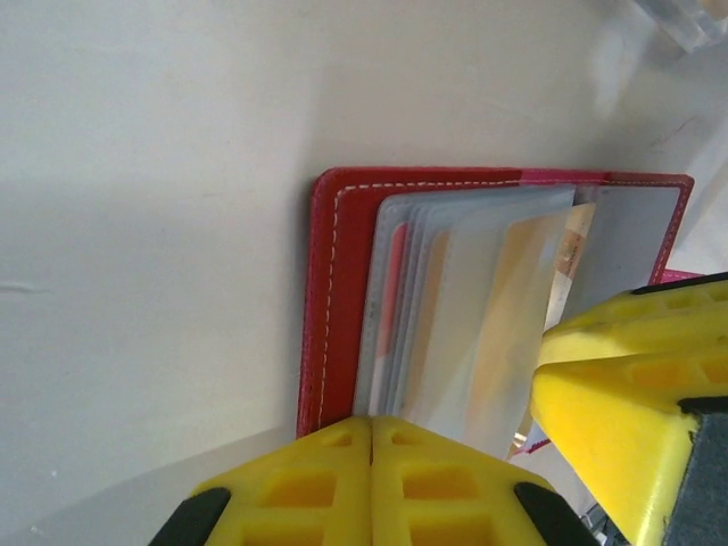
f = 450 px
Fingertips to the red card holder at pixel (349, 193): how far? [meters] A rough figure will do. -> Around 0.05 m, I'd say.
